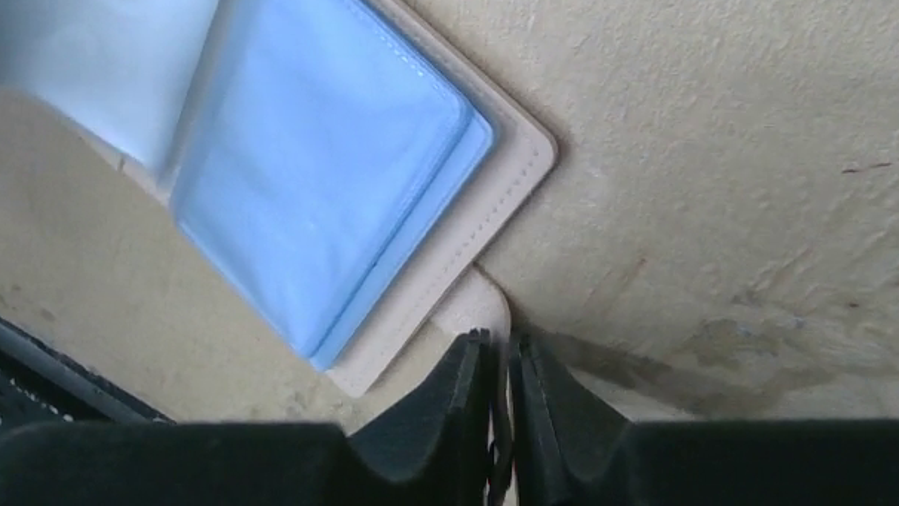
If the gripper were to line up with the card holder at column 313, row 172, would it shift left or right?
left
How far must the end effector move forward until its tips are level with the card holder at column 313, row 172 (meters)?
Looks like 0.033 meters.
